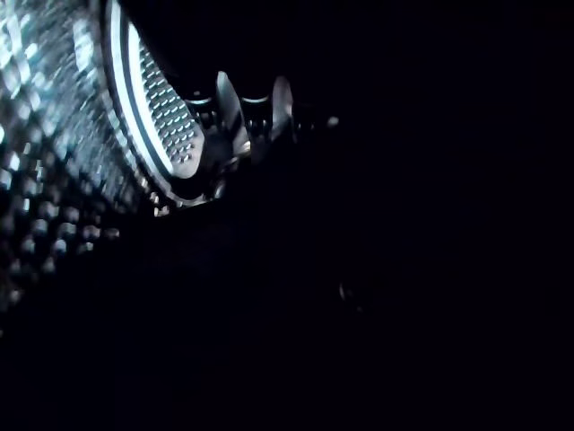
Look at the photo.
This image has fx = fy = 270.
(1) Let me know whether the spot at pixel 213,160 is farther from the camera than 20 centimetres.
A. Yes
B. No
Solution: B. No
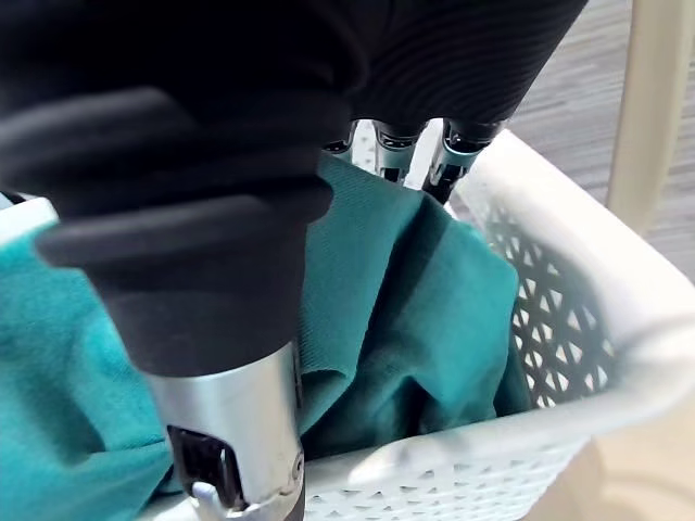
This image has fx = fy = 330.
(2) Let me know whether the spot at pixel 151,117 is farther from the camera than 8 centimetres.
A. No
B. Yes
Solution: A. No
